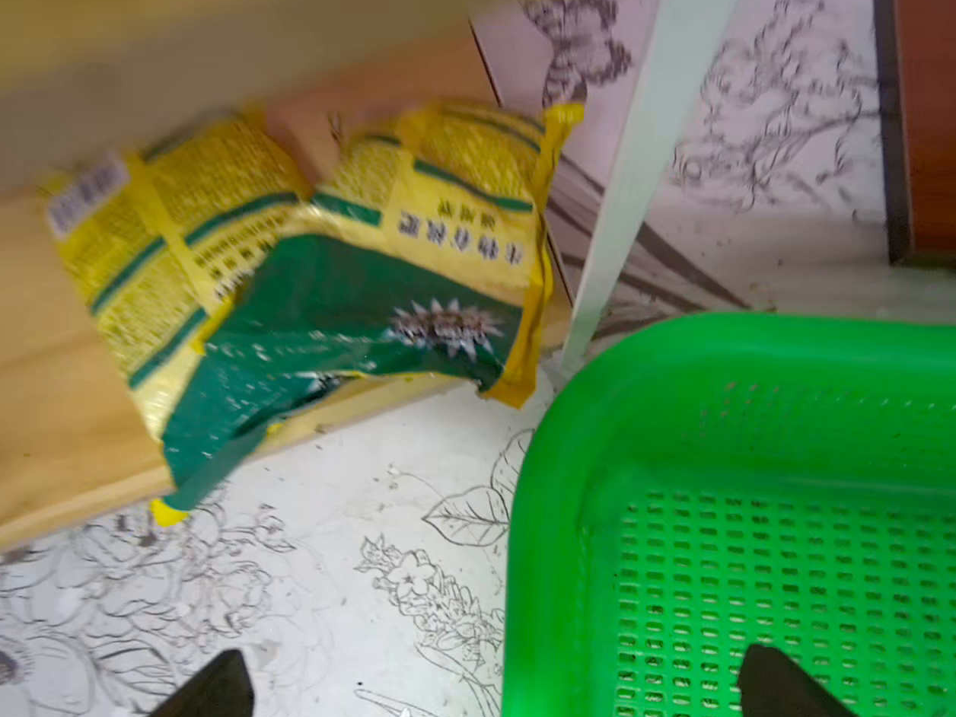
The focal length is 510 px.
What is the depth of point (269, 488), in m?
0.250
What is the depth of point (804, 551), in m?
0.230
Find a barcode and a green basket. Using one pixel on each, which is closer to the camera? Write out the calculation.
Barcode: at (102, 180), depth ≈ 20.4 cm
Green basket: at (949, 509), depth ≈ 23.1 cm
Compare the depths: 20.4 < 23.1
Closer to the camera: barcode
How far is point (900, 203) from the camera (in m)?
0.252
